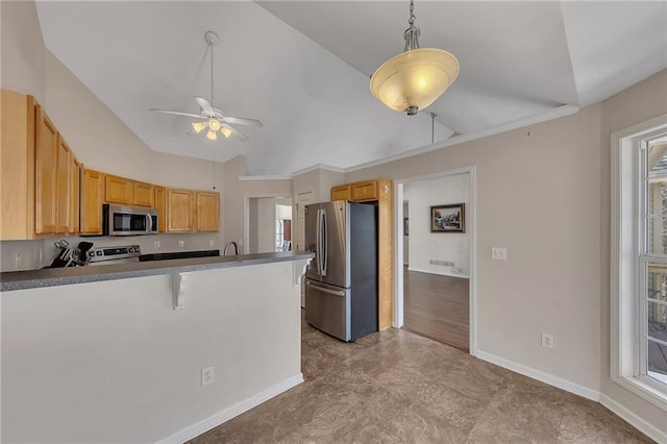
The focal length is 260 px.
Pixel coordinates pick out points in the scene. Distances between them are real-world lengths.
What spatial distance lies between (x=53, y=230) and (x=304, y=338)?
8.51ft

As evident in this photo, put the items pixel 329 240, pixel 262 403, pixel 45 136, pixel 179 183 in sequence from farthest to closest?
pixel 179 183 → pixel 329 240 → pixel 262 403 → pixel 45 136

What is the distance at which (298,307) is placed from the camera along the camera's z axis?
234 centimetres

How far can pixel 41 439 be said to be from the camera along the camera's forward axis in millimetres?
1241

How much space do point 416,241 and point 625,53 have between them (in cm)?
654

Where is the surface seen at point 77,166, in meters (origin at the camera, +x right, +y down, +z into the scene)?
(-2.57, -0.56, 2.62)

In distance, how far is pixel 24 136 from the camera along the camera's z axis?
1.45 metres

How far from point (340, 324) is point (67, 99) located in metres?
3.95

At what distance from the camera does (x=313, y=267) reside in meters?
3.60

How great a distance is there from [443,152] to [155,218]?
424 cm

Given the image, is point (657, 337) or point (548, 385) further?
point (548, 385)

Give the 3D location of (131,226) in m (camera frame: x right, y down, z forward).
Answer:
(-2.77, 0.06, 3.58)

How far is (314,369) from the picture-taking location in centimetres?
255

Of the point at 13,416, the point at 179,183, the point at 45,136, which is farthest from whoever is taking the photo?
the point at 179,183

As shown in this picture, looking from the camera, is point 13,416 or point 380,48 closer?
point 13,416

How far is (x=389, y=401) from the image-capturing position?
81.0 inches

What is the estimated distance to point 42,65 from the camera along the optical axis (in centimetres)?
248

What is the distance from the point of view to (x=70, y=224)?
2322 mm

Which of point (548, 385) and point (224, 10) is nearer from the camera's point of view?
point (548, 385)

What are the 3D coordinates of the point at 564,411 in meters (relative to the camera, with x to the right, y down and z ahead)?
(1.73, 1.42, 1.96)

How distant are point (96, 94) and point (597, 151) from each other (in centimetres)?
526

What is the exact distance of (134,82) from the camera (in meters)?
3.22

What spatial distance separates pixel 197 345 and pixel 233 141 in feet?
12.7
